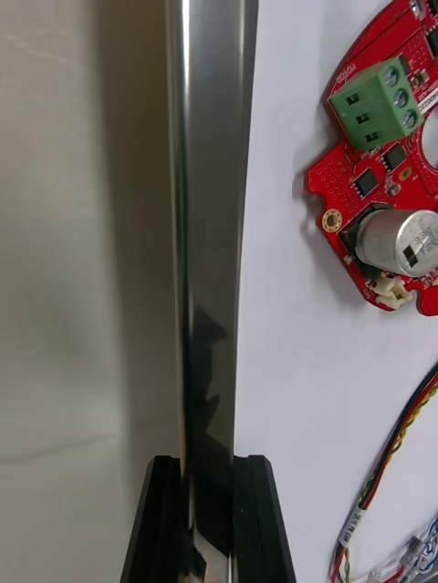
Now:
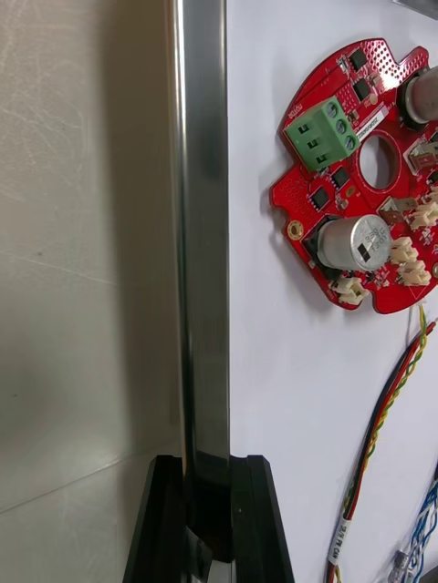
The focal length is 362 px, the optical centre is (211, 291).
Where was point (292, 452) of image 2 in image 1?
out of view
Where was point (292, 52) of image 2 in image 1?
out of view
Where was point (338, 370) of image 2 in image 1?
out of view
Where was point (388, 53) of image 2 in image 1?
out of view
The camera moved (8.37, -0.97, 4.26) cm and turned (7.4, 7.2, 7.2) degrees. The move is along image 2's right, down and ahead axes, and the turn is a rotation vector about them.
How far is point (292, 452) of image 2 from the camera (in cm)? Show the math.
Same point in image 1: out of view, so can't triangulate
Depth by eye ≈ 15.6 cm
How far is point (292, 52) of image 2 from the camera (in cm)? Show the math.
Same point in image 1: out of view, so can't triangulate
Depth by eye ≈ 11.7 cm
